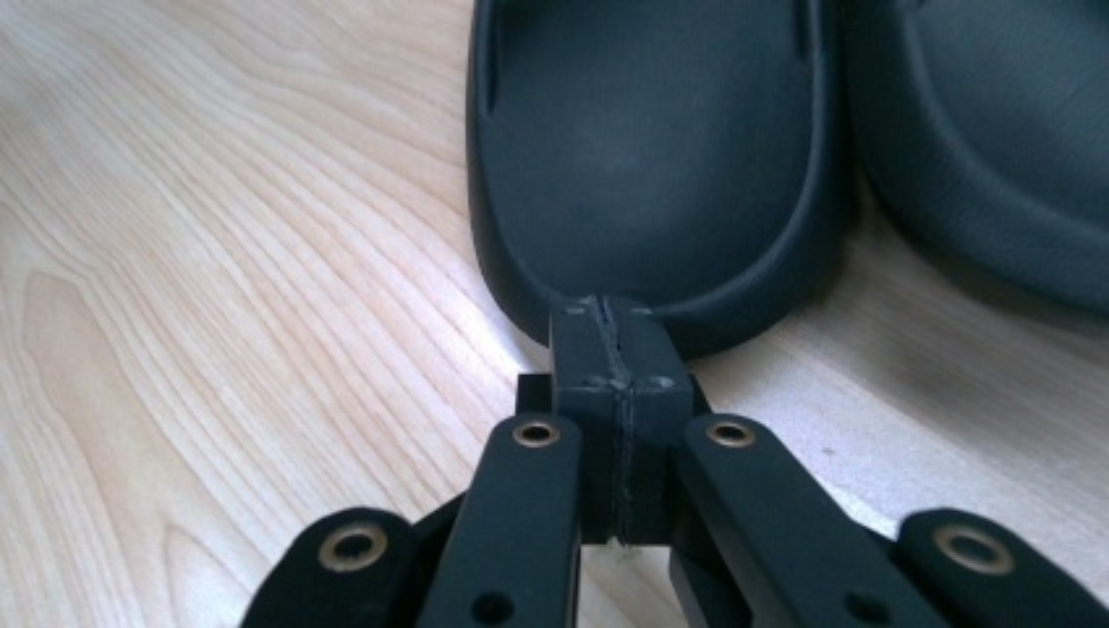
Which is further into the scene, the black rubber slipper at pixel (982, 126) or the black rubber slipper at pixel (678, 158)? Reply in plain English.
Out of the black rubber slipper at pixel (982, 126) and the black rubber slipper at pixel (678, 158), the one further from the camera is the black rubber slipper at pixel (678, 158).

